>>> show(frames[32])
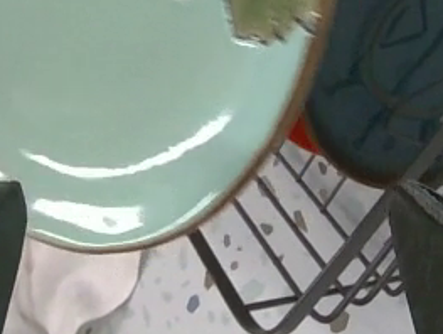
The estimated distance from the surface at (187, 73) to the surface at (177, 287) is 357 mm.
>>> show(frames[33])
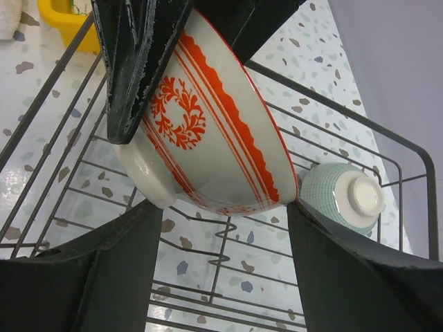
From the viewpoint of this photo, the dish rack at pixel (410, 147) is 330 mm away.
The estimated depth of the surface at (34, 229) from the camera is 260 mm.
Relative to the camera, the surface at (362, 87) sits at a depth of 505 mm.
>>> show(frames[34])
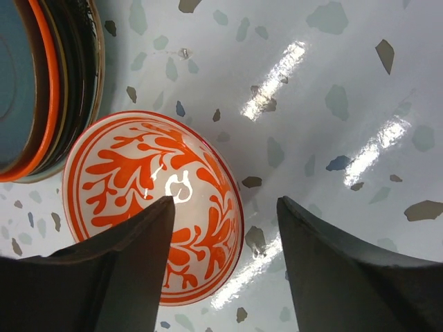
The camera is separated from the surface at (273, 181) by 185 mm.
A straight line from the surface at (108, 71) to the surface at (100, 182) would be 87 mm long.
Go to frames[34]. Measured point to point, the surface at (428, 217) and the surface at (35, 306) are 191 mm apart.
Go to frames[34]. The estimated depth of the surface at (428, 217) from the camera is 160 mm.
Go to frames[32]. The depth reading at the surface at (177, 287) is 523 mm.
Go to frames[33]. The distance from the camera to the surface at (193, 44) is 92 mm.
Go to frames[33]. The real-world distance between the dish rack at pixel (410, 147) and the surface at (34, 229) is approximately 425 mm.
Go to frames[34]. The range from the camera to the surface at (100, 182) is 180 mm.
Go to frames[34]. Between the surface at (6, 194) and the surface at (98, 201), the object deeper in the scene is the surface at (6, 194).
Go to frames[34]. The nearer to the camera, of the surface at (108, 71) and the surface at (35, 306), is the surface at (35, 306).
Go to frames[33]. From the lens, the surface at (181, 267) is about 300 mm away.
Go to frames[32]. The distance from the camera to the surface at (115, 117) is 205 mm.
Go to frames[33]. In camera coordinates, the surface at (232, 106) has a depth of 90 mm.
